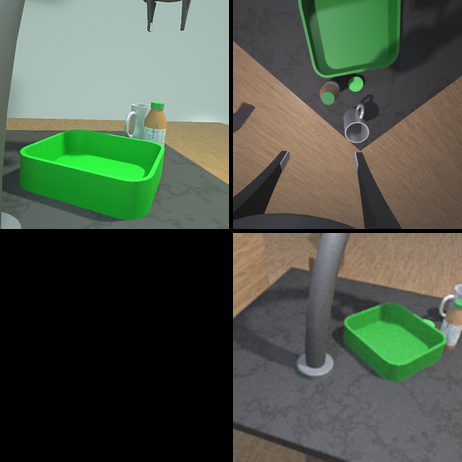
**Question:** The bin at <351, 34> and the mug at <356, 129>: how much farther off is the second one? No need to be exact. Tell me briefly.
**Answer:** Close to 7 cm.

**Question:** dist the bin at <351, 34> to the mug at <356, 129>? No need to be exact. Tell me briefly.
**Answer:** About 29 cm, straight-line.

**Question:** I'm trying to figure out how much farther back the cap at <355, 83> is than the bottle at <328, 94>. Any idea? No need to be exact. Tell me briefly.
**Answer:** Approximately 11 cm.

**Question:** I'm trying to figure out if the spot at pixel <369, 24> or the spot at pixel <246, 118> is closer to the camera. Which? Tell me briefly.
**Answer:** That's the spot at pixel <369, 24>.

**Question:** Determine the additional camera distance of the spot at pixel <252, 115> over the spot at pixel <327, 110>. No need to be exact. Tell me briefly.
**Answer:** The spot at pixel <252, 115> is 89 cm farther back.

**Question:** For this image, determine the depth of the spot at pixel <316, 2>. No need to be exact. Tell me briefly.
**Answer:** 30 cm from the camera.

